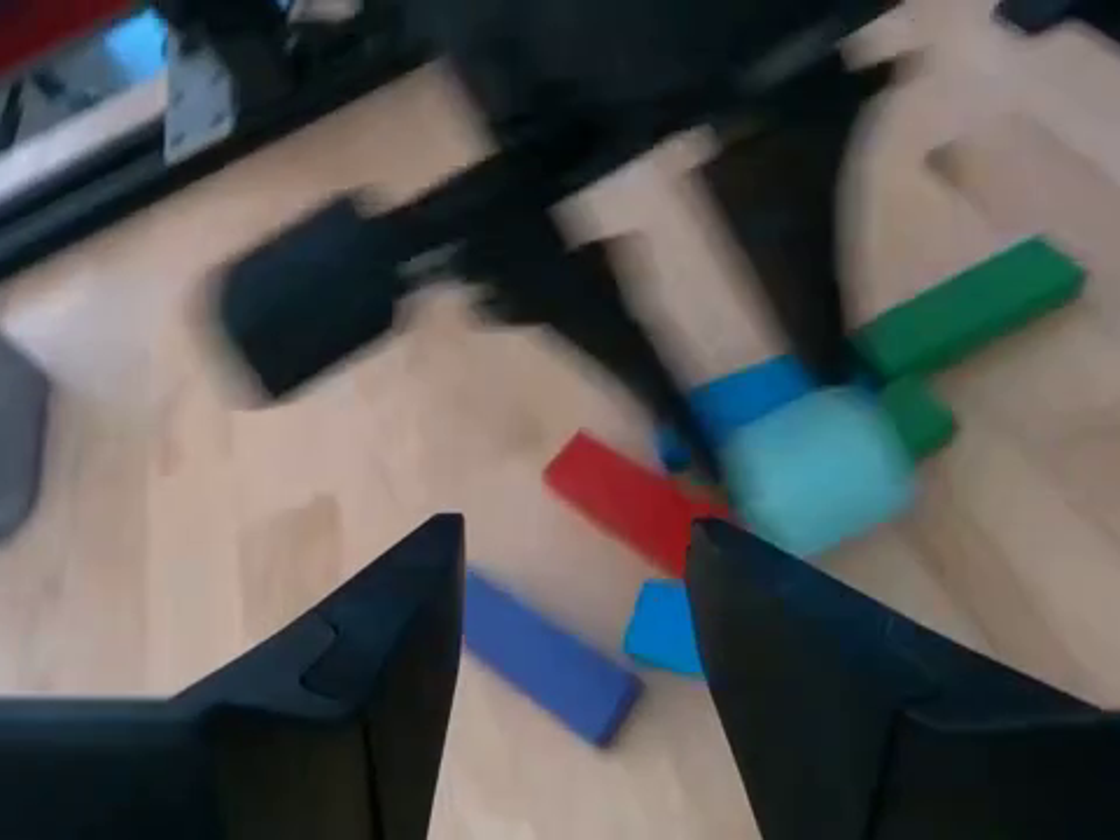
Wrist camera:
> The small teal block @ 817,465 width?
4 cm
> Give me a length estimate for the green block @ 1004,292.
7 cm
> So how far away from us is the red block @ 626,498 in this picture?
26 cm
